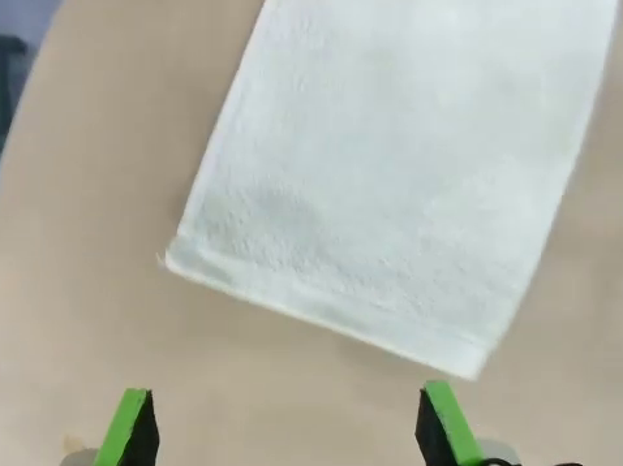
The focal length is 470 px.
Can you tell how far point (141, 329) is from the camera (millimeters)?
249 millimeters

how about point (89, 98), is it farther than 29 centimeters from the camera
No

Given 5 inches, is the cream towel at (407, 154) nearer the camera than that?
No

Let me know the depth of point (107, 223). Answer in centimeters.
23.7 centimeters

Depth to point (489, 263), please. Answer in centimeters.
24.8 centimeters

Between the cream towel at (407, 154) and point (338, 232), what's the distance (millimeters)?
53 millimeters

